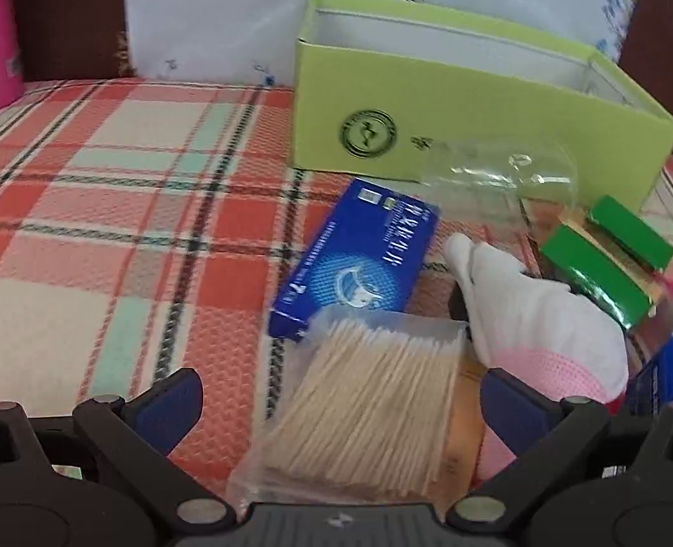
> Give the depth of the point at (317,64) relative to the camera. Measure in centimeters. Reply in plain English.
Looks like 25.0 centimetres.
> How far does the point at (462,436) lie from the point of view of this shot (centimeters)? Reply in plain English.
It's 18.2 centimetres away.
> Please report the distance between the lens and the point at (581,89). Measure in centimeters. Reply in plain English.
Its depth is about 39.9 centimetres.
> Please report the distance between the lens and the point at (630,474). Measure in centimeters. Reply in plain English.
The camera is 6.2 centimetres from the point at (630,474).
